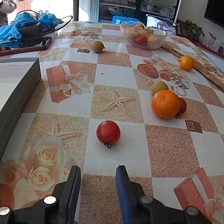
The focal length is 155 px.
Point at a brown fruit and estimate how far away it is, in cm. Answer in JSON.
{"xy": [97, 46], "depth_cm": 27.0}
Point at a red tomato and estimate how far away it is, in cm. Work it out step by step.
Position in the image: (108, 132)
Opposite edges: (98, 125), (118, 140)
Size in pixels = √((118 - 98)² + (140 - 125)²) = 25 px
Real size ≈ 2.3 cm
Depth = focal length · real size / size in pixels = 155 · 2.3 / 25 = 14.3 cm
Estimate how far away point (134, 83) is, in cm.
22.3
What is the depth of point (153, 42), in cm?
30.4
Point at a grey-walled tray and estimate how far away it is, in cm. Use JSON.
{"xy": [10, 113], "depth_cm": 14.3}
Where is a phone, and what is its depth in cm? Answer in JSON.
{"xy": [18, 47], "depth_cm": 28.5}
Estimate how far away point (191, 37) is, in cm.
151.1
